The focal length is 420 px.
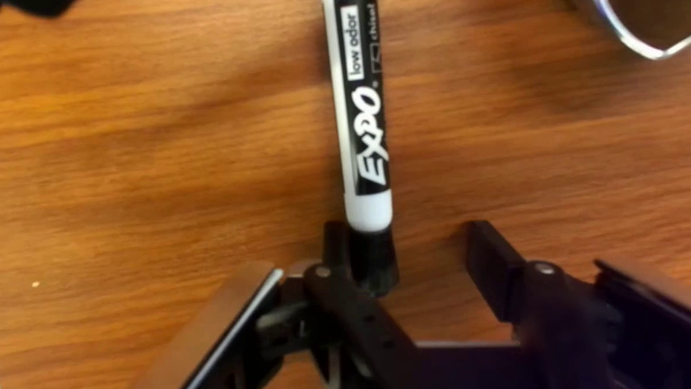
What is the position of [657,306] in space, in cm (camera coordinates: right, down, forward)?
(7.6, 2.7, 10.4)

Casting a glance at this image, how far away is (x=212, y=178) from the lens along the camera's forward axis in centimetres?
15.7

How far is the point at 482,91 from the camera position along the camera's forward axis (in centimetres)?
15.2

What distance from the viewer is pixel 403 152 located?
6.18 inches

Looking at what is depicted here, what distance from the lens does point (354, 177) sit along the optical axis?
0.485ft

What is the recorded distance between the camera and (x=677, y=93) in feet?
0.506

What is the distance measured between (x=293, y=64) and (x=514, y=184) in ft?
0.304

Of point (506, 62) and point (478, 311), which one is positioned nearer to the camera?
point (506, 62)

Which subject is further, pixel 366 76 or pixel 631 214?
pixel 631 214

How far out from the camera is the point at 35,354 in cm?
17.4

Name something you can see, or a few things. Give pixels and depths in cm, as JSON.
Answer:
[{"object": "marker", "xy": [364, 123], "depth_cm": 14.2}]

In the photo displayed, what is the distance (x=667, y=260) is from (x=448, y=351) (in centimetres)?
13.5

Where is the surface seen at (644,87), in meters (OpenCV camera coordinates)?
(0.107, -0.038, 0.153)

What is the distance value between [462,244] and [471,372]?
0.087m

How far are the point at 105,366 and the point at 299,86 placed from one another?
142 mm

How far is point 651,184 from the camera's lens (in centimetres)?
16.3

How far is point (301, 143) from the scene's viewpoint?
6.09 inches

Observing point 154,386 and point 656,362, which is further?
point 656,362
